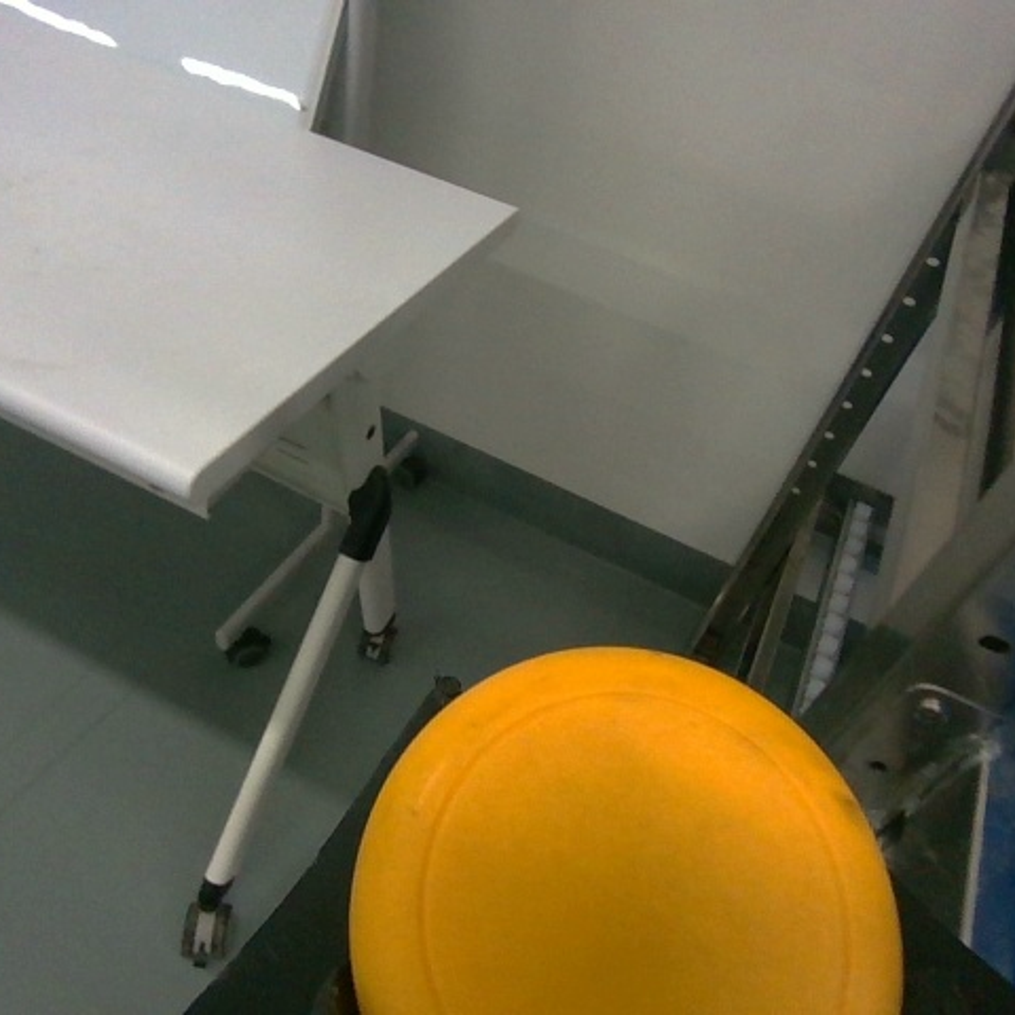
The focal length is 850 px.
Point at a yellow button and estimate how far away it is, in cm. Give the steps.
Position in the image: (626, 836)
Edges: (364, 831), (870, 831)
Size in the image = 870 − 364 = 506 px
True size ≈ 3.9 cm
Distance from the camera = focal length × true size / size in the image = 850 × 3.9 / 506 = 6.6 cm
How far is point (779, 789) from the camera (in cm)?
6.3
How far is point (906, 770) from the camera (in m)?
0.42
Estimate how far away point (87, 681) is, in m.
1.21
